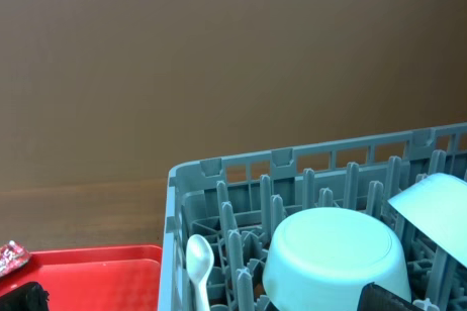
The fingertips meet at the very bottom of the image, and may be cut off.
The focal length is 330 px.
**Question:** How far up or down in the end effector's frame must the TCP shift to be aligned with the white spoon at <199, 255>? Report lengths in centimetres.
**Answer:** down: 13.3 cm

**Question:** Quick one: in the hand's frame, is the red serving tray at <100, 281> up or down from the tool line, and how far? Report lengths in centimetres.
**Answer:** down: 20.5 cm

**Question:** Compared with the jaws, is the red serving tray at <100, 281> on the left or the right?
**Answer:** left

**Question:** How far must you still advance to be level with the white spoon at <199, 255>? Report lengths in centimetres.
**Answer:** 19.2 cm

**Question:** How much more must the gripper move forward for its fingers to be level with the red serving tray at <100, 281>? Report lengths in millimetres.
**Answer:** 234 mm

